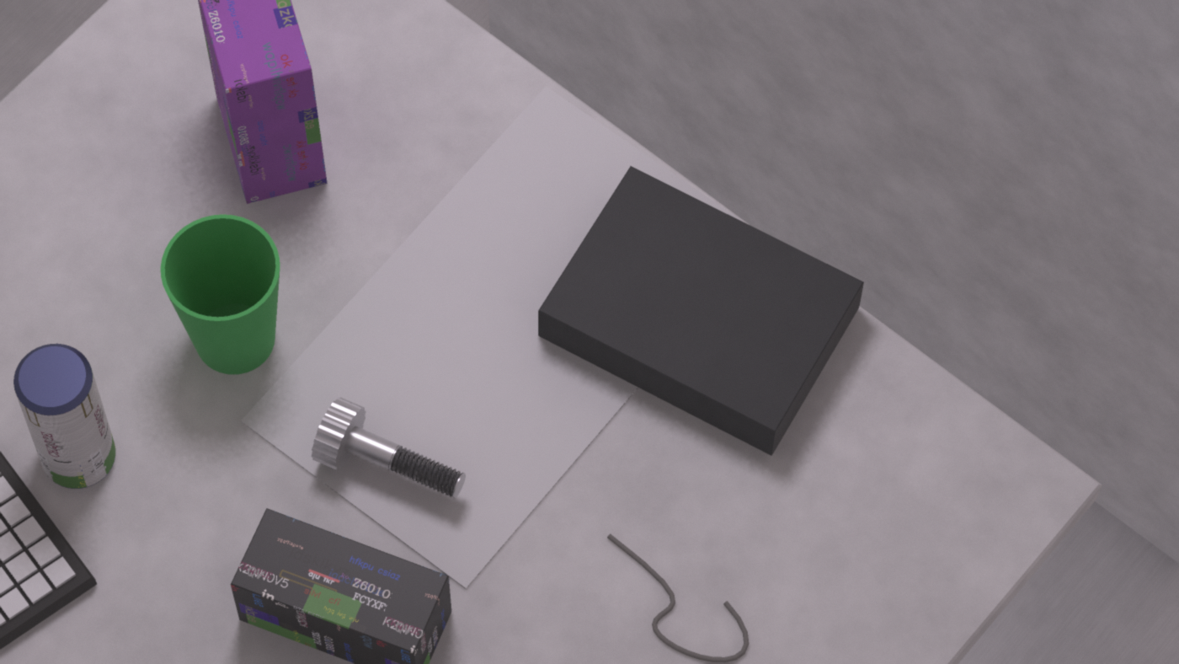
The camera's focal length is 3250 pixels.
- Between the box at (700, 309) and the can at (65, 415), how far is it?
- Approximately 1.5 ft.
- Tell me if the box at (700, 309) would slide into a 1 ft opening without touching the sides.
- Yes.
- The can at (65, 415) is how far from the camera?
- Approximately 7.1 ft.
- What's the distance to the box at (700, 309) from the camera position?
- Approximately 7.5 ft.
